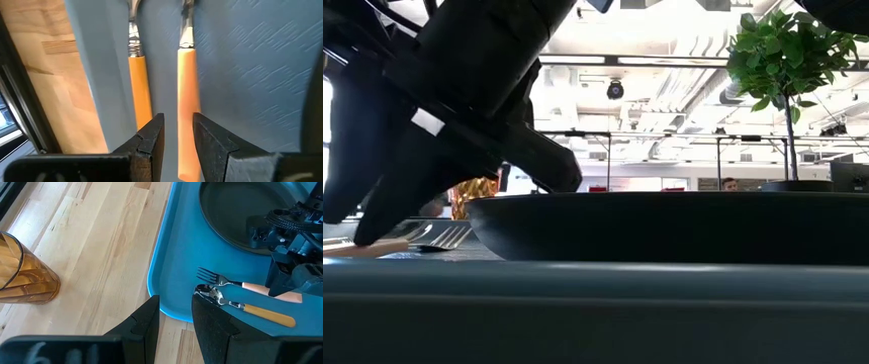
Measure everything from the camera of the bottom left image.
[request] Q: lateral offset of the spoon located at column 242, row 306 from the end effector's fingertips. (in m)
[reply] Around 0.136 meters to the right.
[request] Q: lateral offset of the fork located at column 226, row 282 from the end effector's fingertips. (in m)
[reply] Around 0.114 meters to the right.
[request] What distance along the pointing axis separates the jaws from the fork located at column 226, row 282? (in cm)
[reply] Roughly 19.9 centimeters.
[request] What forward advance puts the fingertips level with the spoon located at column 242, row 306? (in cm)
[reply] 16.6 centimeters in the pointing direction.
